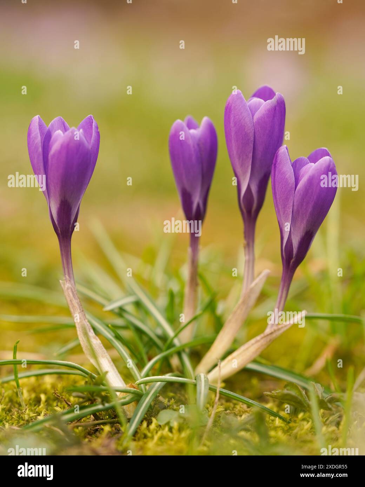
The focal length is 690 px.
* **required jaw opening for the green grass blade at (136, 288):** 4 mm
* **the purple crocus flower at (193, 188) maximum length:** 80 mm
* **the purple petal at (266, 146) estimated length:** 42 mm
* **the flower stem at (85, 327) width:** 5 mm
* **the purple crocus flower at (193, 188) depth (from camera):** 253 mm
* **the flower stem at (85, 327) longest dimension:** 65 mm
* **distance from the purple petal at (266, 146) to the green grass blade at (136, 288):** 95 mm
